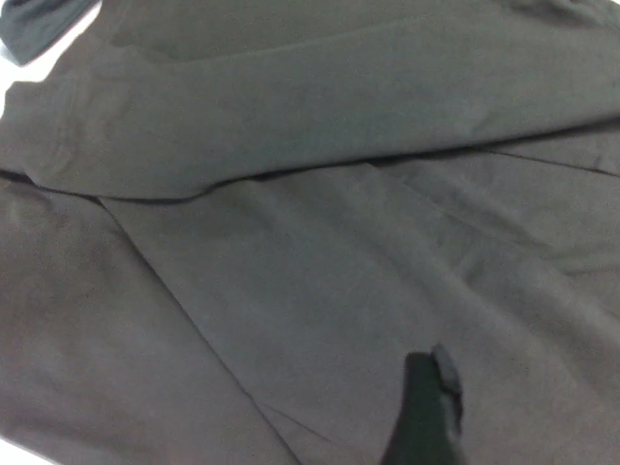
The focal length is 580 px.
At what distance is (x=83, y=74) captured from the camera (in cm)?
50.4

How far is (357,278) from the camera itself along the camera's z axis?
0.37 meters

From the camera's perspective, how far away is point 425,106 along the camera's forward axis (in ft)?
1.38

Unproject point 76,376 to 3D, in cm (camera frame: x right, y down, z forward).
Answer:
(-14.4, 8.9, 37.2)

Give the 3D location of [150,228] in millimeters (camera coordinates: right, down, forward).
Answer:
(-111, -3, 416)

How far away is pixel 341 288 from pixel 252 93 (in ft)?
0.59

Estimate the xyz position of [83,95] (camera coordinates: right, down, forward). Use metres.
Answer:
(-0.183, -0.111, 0.492)

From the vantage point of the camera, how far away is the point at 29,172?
1.530ft

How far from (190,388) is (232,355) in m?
0.03

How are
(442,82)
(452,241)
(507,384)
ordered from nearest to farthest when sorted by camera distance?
(507,384), (452,241), (442,82)

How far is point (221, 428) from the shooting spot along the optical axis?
341 mm

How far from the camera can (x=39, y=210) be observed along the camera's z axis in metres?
0.45

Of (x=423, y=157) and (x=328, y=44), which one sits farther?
(x=328, y=44)

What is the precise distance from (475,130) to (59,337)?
0.31 m

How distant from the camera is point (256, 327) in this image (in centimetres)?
36.4

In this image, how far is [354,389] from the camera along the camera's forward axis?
13.11 inches

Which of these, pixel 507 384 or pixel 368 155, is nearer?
pixel 507 384

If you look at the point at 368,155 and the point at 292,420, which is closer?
the point at 292,420

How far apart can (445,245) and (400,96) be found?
0.408 ft

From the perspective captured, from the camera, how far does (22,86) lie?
51.6 centimetres

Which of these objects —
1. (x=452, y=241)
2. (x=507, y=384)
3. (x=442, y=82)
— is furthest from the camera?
(x=442, y=82)

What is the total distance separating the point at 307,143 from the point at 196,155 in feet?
0.28

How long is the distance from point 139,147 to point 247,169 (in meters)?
0.09
